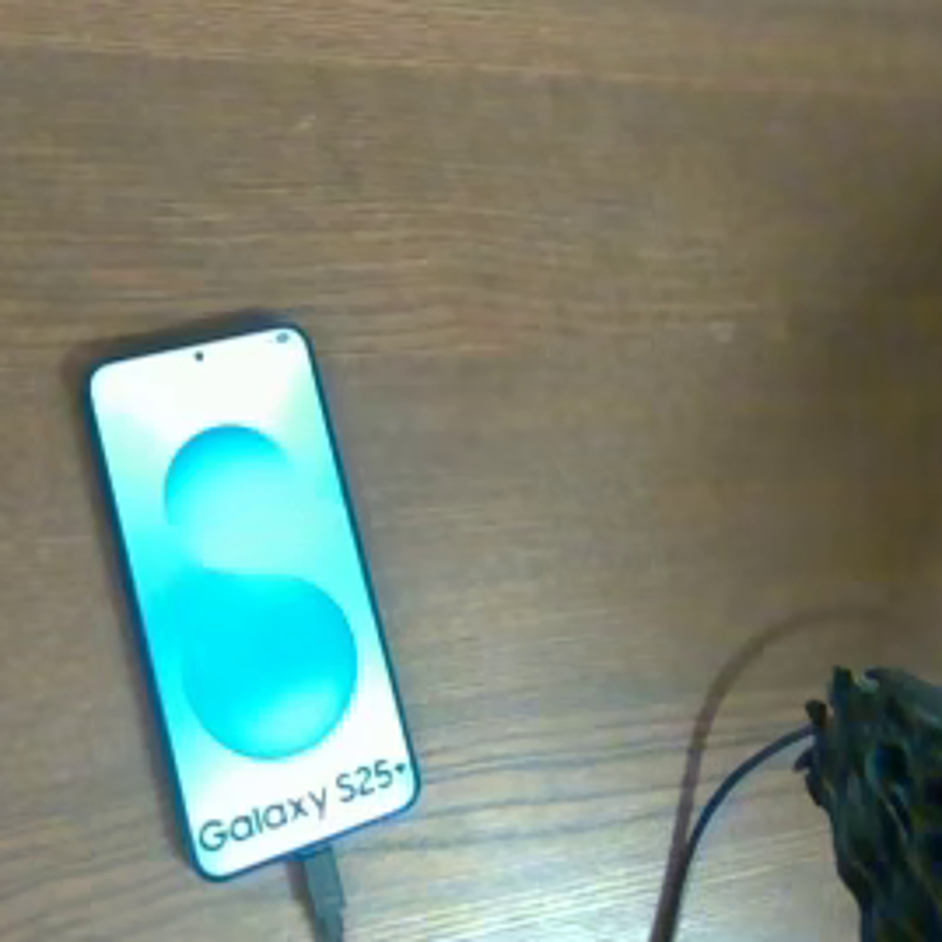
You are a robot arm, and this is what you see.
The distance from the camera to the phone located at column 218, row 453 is 35.5 centimetres.
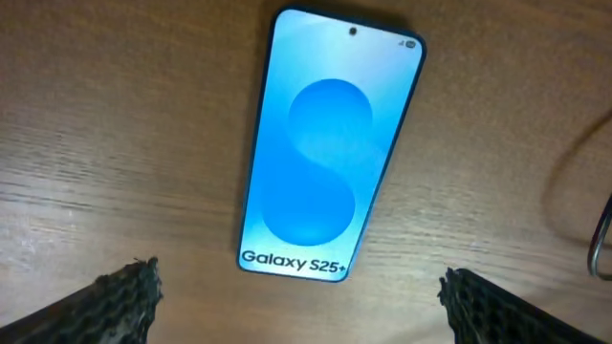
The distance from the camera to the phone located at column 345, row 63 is 14.9 centimetres.
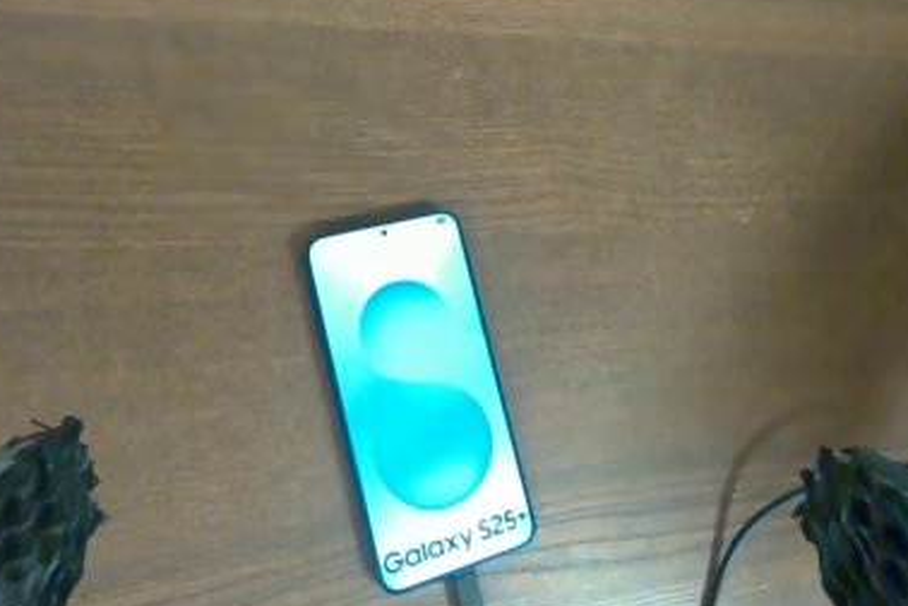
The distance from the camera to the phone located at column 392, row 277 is 35.7 centimetres.
